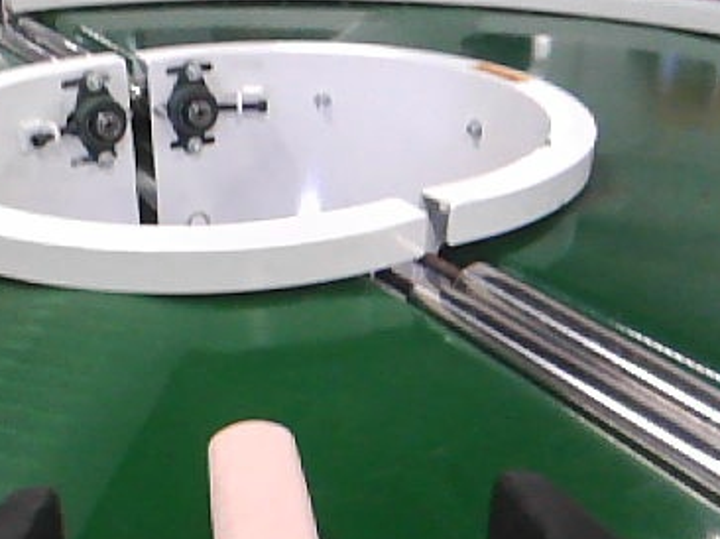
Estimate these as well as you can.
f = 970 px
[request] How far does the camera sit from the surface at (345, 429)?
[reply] about 0.514 m
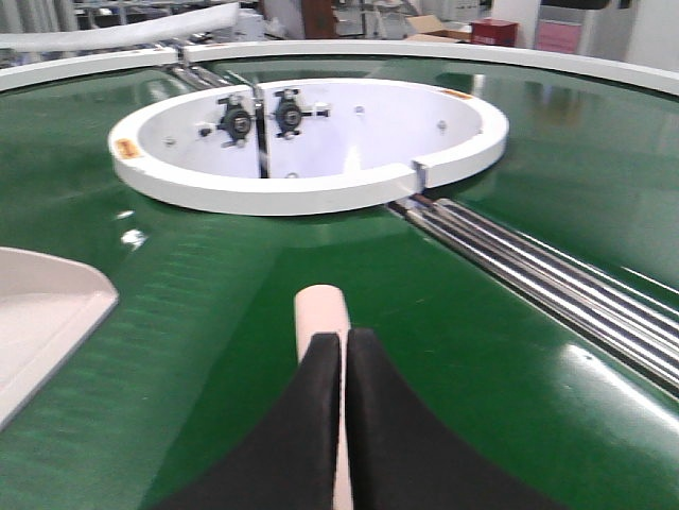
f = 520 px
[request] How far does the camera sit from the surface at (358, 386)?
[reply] about 0.094 m
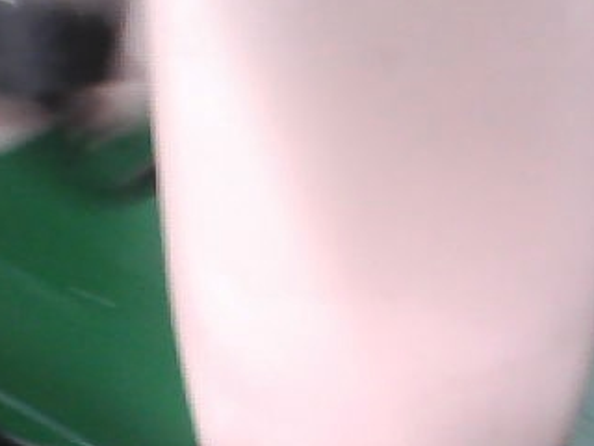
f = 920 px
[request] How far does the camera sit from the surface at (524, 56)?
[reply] about 0.071 m
